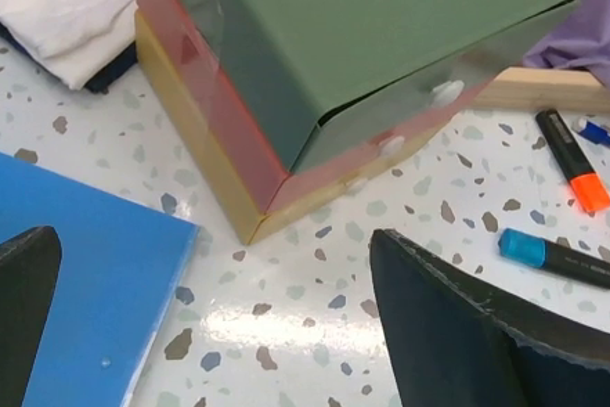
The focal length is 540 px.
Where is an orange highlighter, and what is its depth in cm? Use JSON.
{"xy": [577, 170], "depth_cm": 50.3}
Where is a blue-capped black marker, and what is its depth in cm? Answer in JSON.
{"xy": [526, 248], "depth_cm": 45.5}
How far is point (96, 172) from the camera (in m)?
0.44
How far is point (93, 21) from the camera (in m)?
0.45
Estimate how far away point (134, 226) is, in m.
0.41
